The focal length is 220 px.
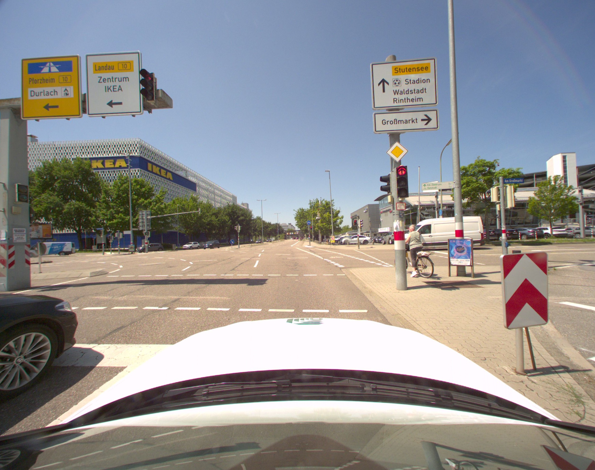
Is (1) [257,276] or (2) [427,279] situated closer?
(2) [427,279]

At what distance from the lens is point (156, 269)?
430 inches

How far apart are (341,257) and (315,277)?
271 inches

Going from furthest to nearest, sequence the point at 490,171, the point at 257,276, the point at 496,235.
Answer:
1. the point at 496,235
2. the point at 490,171
3. the point at 257,276

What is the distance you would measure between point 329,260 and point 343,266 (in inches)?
91.4

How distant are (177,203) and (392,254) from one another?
53.1 metres

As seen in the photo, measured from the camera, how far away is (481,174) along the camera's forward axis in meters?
20.4

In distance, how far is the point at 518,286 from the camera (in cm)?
601

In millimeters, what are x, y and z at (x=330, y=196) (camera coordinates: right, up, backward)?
(3947, 5000, -30313)

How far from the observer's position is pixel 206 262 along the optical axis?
1345 centimetres

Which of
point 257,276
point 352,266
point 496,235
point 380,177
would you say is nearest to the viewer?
point 380,177

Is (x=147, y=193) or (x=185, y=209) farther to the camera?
(x=185, y=209)

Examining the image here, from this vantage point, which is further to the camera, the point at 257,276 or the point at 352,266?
the point at 352,266

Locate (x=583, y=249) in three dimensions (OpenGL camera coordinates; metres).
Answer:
(17.75, -1.00, -14.04)

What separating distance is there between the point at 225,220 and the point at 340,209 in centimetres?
4481

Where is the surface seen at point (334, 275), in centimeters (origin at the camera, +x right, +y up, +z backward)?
(122, -153, -831)

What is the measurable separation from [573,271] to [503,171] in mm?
15233

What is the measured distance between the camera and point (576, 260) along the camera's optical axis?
991cm

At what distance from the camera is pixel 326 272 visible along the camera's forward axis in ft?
29.3

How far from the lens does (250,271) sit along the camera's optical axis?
9371 mm

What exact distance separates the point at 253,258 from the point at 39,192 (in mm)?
55687

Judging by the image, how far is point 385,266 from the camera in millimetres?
10090

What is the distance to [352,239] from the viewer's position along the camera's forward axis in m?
32.3
